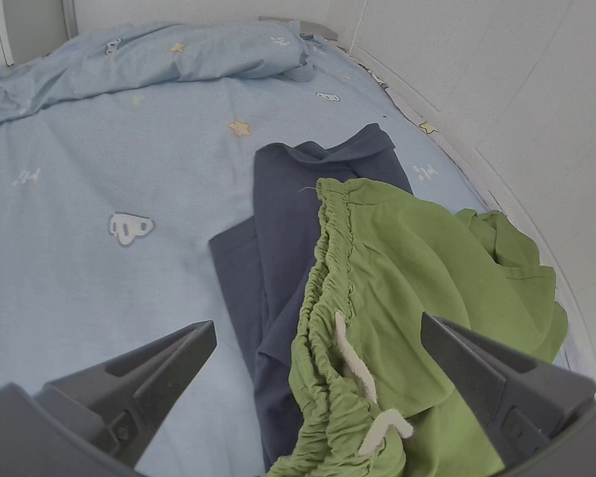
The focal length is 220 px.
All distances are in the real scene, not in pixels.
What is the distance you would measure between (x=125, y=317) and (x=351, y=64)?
30.06 inches

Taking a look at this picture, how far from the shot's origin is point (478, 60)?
267 millimetres

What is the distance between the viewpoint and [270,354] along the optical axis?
149mm

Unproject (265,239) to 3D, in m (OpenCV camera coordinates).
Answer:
(-0.030, 0.001, 0.206)

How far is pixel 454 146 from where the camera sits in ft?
1.306

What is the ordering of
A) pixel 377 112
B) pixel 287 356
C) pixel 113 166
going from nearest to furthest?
1. pixel 287 356
2. pixel 113 166
3. pixel 377 112

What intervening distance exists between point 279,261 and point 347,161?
140 mm

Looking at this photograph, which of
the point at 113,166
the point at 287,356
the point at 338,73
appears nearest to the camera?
the point at 287,356

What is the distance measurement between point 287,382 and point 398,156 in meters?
0.350

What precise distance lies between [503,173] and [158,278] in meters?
0.536

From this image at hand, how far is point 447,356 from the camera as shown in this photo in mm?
69

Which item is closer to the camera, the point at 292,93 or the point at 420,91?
the point at 292,93

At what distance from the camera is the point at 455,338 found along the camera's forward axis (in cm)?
6.5

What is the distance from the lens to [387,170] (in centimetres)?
23.1

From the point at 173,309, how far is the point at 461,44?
0.657m

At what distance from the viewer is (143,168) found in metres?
0.227

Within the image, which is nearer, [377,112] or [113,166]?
[113,166]

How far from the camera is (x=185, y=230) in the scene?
202mm

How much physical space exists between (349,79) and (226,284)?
1.817ft

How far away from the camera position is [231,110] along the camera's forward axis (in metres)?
0.312

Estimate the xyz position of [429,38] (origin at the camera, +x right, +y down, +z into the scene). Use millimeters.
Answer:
(322, -487, 355)

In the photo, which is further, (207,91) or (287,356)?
(207,91)

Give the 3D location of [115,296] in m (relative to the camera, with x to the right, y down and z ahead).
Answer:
(-0.156, 0.053, 0.158)
